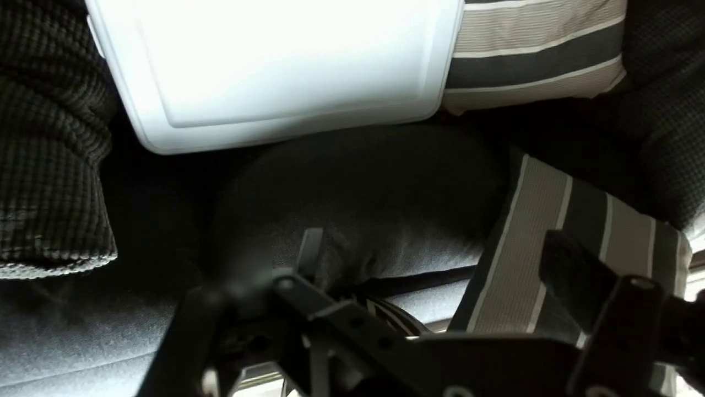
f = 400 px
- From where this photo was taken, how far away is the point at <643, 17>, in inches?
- The depth is 32.5 inches.
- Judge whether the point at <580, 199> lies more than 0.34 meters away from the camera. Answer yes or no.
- yes
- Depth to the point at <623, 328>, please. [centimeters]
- That's 8.9 centimeters.
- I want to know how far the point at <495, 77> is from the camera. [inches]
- Maybe 32.2 inches.
